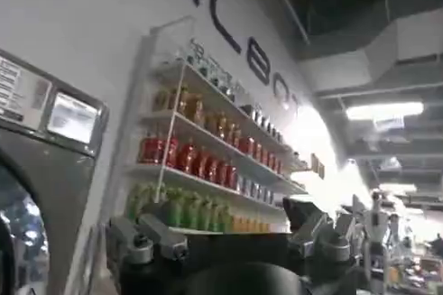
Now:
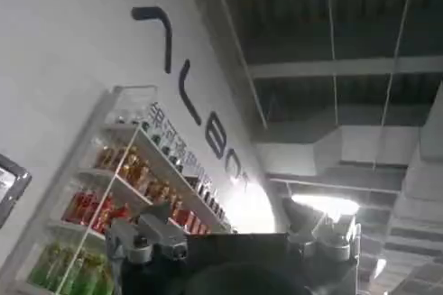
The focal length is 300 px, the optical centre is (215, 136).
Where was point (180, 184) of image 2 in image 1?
[236, 113]
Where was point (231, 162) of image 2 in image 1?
[278, 86]
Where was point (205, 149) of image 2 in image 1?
[250, 77]
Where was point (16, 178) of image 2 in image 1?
[97, 111]
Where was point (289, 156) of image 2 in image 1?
[338, 68]
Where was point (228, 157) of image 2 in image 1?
[275, 81]
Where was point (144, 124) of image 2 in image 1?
[189, 58]
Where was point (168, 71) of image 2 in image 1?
[197, 3]
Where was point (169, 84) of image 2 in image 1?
[201, 16]
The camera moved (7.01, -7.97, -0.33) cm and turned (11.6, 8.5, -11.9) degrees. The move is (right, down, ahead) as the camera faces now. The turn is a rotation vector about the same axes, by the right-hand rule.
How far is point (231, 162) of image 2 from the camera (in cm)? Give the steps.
In image 1: (278, 86)
Lens distortion: small
Without the rotation = (278, 86) rotated by (-11.6, -8.5, 11.9) degrees = (235, 156)
Shift in y = 156 - 162 = -6 px, too small to triangulate
Estimated depth ≈ 451.0 cm
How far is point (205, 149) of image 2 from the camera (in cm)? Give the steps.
In image 1: (250, 77)
Lens distortion: small
Without the rotation = (250, 77) rotated by (-11.6, -8.5, 11.9) degrees = (210, 142)
Shift in y = 142 - 149 = -7 px, too small to triangulate
Estimated depth ≈ 366.0 cm
